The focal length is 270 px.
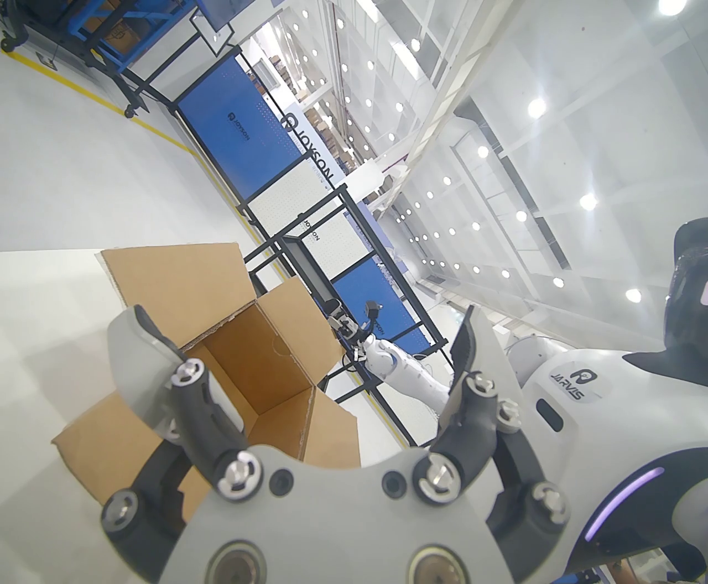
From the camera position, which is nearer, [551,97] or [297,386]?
[297,386]

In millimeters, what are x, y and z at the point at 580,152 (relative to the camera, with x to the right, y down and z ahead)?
(3647, -2166, 3717)

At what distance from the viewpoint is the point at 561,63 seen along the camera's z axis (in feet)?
10.682

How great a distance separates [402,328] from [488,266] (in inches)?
180.61

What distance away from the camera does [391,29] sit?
4155 millimetres

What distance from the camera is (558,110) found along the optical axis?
363.5 cm

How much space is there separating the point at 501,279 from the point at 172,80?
7.266 meters

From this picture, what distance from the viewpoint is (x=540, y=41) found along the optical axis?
3285 millimetres

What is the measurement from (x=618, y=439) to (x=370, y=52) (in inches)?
252.00

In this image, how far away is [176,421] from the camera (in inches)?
2.83

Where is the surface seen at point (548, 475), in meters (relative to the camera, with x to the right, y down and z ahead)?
(0.298, 0.253, 0.351)

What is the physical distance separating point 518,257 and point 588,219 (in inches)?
62.64

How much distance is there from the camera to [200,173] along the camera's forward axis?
2.828 metres

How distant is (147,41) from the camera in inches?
79.94

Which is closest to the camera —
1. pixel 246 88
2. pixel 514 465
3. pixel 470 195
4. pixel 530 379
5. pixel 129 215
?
pixel 514 465

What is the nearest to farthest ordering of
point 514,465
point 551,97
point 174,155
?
1. point 514,465
2. point 174,155
3. point 551,97

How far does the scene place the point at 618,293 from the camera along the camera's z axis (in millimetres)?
4279

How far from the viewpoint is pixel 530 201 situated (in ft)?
15.792

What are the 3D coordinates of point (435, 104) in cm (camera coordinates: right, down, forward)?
(170.1, -335.8, 448.9)

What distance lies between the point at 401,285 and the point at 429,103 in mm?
5171

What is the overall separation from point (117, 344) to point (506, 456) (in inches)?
4.90

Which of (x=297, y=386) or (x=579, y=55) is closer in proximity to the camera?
(x=297, y=386)

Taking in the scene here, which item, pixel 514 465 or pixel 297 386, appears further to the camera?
pixel 297 386
